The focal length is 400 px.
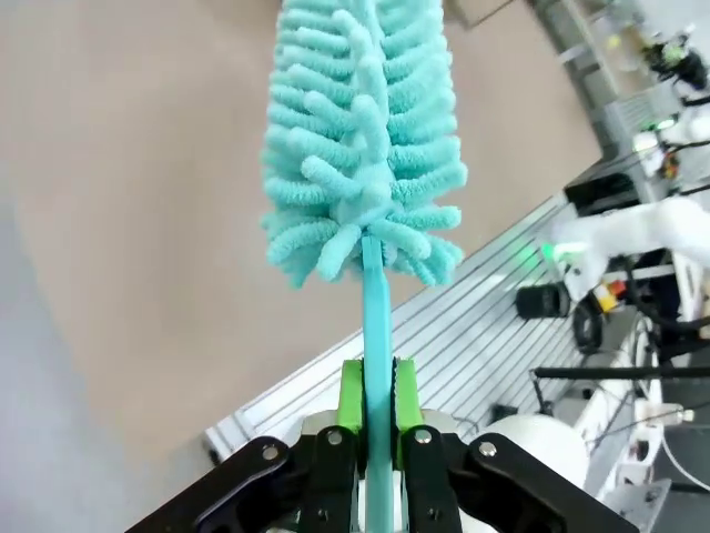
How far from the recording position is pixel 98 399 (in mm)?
323

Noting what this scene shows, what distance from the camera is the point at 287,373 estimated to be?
1.406 ft

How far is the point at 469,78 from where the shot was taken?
66.4 cm

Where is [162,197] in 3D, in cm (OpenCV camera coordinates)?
(-20.0, -7.8, 38.1)

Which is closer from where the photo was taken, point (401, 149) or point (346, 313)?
point (401, 149)

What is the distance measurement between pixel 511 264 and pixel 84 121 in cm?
84.5

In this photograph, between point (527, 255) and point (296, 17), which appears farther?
point (527, 255)

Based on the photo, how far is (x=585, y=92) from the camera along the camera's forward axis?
9.410 feet

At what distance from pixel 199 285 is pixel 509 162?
57.3cm

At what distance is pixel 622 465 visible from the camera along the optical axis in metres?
0.89

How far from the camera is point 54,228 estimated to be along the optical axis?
31.8 centimetres

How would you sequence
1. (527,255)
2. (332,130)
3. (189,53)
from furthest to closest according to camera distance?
(527,255) → (189,53) → (332,130)

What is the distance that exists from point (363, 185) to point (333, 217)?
0.02 meters

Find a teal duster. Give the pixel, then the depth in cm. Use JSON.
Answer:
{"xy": [361, 146], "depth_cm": 12.6}

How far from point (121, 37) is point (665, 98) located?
121.01 inches

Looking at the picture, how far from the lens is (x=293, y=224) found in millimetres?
142

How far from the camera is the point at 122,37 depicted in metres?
0.36

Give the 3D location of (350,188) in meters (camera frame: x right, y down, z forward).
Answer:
(-0.002, -0.027, 0.126)
